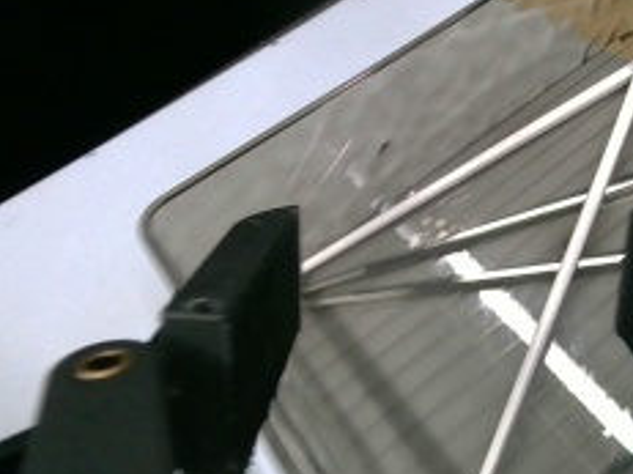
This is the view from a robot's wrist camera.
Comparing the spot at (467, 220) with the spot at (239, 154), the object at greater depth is the spot at (467, 220).
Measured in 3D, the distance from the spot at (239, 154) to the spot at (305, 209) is 4.6 cm.
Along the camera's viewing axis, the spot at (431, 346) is 23.3 cm out.
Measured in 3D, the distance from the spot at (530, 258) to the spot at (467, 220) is 3.3 cm.
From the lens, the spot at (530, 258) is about 24.0 cm away.
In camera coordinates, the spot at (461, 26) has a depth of 23.0 cm.
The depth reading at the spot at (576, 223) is 24.2 cm.
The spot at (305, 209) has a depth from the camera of 25.3 cm.
